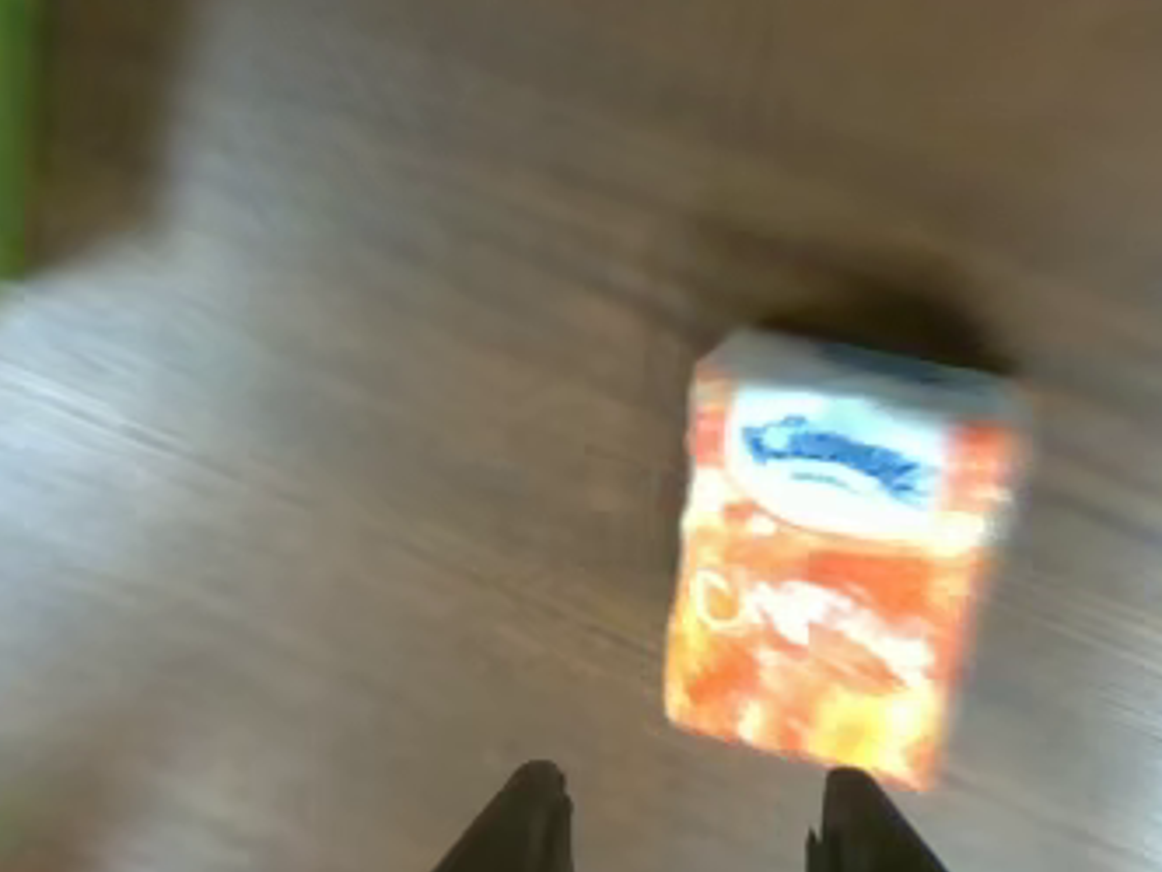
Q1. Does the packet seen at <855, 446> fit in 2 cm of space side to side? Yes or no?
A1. No.

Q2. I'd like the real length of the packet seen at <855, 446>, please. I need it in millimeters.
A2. Approx. 67 mm.

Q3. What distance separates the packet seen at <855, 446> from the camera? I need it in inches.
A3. Approx. 6.3 in.

